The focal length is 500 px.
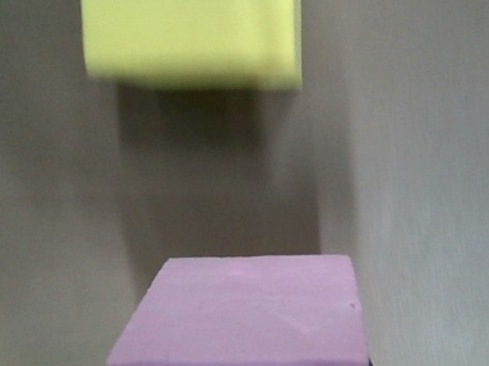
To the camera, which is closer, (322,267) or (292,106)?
(322,267)

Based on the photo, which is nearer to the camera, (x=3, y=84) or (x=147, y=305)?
(x=147, y=305)

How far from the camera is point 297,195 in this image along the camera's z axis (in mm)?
199

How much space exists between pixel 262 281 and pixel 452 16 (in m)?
0.123

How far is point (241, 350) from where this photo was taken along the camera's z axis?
0.115 m

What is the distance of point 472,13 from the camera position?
0.590 feet

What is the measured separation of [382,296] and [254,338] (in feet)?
0.325

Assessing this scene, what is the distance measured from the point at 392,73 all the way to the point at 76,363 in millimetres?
184

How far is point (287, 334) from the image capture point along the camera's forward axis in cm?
11.9

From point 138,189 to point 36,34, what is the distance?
7.4 cm

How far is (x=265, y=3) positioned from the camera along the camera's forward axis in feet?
0.434

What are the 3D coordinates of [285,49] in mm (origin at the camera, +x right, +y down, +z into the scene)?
(11, -36, 134)

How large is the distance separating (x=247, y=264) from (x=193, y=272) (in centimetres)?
1.6

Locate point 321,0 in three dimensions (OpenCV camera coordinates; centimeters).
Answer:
(2.9, -7.0, 18.7)

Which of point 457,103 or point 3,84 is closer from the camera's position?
point 457,103

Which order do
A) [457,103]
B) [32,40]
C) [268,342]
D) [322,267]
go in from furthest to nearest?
[32,40]
[457,103]
[322,267]
[268,342]

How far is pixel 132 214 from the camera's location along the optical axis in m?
0.210

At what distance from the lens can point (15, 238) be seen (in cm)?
21.9

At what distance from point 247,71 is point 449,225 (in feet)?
0.360

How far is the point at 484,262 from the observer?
193 millimetres

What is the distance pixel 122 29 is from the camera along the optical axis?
139 millimetres

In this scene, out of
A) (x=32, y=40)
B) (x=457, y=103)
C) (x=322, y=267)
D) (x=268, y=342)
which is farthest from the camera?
(x=32, y=40)

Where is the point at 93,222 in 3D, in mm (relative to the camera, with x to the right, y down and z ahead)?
(-63, 17, 213)
